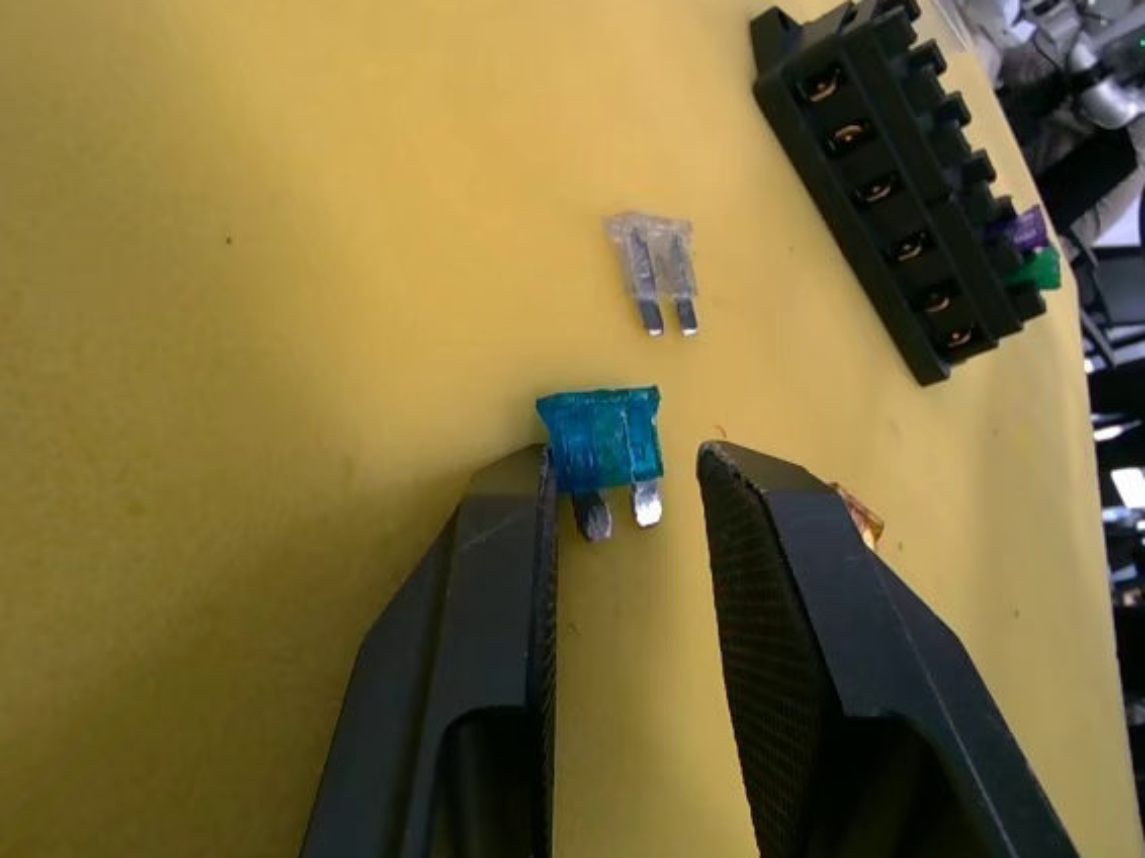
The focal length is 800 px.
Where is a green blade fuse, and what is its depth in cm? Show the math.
Location: (605, 427)
Edge pixels: (597, 391), (605, 537)
Apparent size = sqrt((605 - 597)^2 + (537 - 391)^2) = 146 px
Real size ≈ 1.9 cm
Depth = focal length * real size / apparent size = 800 * 1.9 / 146 = 10.4 cm
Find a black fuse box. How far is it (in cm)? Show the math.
Location: (866, 124)
Edge pixels: (821, 211), (965, 142)
Apparent size = sqrt((965 - 821)^2 + (211 - 142)^2) = 160 px
Real size ≈ 3.6 cm
Depth = focal length * real size / apparent size = 800 * 3.6 / 160 = 18.0 cm
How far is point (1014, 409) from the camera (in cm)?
28.3
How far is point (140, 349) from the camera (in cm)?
7.1
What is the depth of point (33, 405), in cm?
6.4
